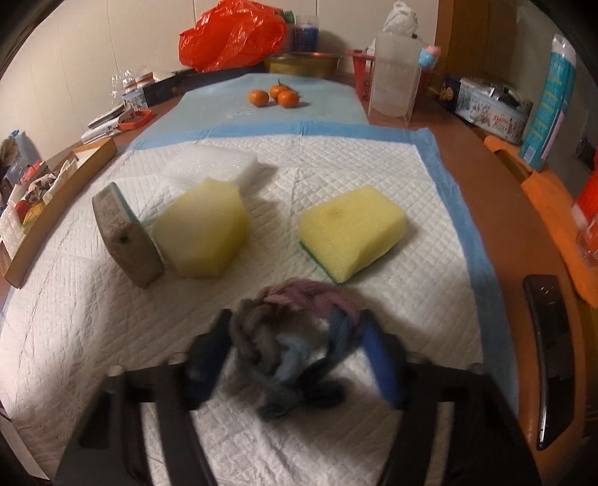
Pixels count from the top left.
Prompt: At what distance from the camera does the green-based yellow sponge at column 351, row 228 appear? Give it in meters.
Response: 0.123 m

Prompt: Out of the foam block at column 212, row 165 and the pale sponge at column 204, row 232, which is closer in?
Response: the pale sponge

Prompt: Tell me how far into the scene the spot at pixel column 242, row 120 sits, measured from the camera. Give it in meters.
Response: 0.288 m

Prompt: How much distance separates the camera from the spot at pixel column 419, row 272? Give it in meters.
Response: 0.139 m

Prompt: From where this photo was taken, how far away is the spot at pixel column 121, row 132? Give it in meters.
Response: 0.338 m

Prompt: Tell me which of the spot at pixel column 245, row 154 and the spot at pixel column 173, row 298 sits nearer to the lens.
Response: the spot at pixel column 173, row 298

